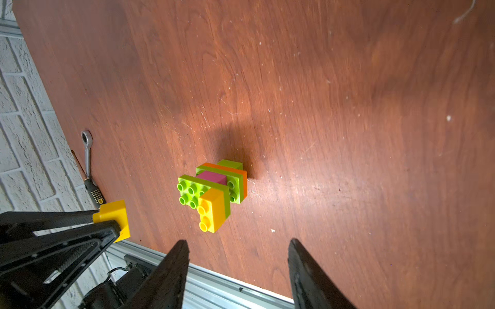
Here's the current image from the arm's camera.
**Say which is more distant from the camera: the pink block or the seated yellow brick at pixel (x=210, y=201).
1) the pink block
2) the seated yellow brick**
1

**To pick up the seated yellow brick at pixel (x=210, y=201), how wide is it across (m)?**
0.026 m

